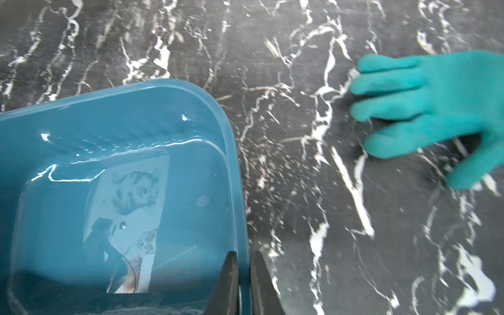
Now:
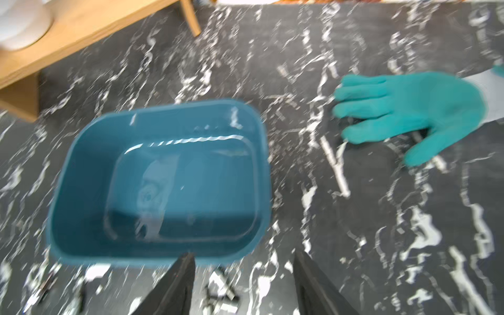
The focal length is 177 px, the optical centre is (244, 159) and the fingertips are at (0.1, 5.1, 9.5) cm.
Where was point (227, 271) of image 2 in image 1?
out of view
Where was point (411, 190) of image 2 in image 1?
[455, 223]
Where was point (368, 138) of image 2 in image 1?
[400, 150]
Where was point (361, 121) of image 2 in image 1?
[388, 125]
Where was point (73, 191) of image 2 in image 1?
out of view
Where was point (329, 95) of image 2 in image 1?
[341, 85]
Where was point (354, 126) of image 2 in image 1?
[381, 133]
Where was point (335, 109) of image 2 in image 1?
[354, 109]
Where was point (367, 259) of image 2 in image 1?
out of view
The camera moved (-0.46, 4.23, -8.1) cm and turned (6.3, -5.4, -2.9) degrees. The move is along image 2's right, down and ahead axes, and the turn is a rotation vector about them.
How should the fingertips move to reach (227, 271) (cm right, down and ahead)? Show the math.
Same point in image 1: out of view, so can't triangulate
Estimated depth ≈ 21.1 cm
Right of the camera ≈ -2.0 cm
Down from the camera ≈ 12.5 cm
Offset = (right, down, depth) - fingertips = (-2.0, 12.5, 21.1) - (0.1, 5.1, 9.5) = (-2.1, 7.4, 11.6) cm
Would closing now pinch that exact spot? no
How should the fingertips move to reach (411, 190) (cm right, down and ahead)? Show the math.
Same point in image 1: (455, 223)
Lens distortion: small
With the camera's turn undone = (455, 223) rotated by (-6.3, 5.4, 2.9) degrees = (510, 270)
Shift in x = 510 - 411 = 99 px
Pixels from centre = 510 - 244 = 266 px
Depth = (focal length * move right - pixels from centre * move ahead) / shift = (177 * (-0.46) - 266 * (-8.1)) / 99 = (-81.42 - (-2154.6)) / 99 = 2073.18 / 99 = 20.9 cm
Right of the camera ≈ 19.9 cm
Down from the camera ≈ 3.5 cm
Offset = (right, down, depth) - fingertips = (19.9, 3.5, 20.9) - (0.1, 5.1, 9.5) = (19.8, -1.6, 11.4) cm
Would closing now pinch that exact spot? no
